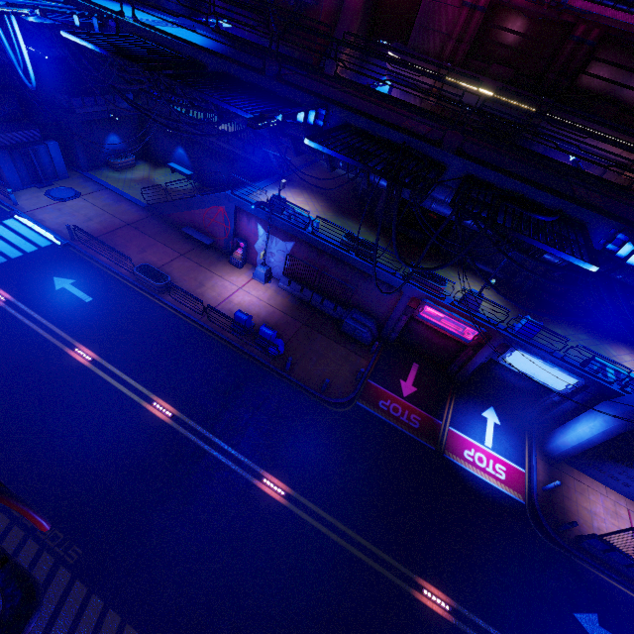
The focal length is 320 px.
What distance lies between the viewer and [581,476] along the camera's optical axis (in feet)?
56.7

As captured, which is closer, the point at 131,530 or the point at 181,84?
the point at 181,84

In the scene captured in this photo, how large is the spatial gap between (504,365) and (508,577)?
10241mm

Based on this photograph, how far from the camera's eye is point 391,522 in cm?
1374

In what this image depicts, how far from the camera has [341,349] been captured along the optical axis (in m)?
19.6

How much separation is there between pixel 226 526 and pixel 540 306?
70.0ft

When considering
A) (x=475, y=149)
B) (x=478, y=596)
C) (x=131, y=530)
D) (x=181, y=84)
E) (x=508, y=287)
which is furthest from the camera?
(x=508, y=287)

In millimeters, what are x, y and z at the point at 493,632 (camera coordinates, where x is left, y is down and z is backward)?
(-6672, 11905, -11961)

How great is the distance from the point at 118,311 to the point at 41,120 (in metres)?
17.4

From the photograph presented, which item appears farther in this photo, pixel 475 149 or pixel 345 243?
pixel 345 243

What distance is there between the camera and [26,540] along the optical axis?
10.7m

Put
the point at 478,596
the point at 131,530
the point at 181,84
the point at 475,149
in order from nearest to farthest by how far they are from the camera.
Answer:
the point at 181,84, the point at 475,149, the point at 131,530, the point at 478,596

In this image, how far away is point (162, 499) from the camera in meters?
12.4

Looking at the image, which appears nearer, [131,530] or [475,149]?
[475,149]

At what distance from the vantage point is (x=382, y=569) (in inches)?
493

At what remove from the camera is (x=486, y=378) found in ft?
65.5

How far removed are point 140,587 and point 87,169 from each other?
29.5 meters

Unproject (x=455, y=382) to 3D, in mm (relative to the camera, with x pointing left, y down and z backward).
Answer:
(-8787, 4189, -20156)

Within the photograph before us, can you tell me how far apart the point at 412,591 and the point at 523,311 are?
51.9ft

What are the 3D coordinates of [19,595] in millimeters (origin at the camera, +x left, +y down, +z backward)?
(1306, 1223, -1391)

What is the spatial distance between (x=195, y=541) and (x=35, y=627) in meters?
4.65

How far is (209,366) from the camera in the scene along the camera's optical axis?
16906mm

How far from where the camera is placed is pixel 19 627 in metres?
1.33
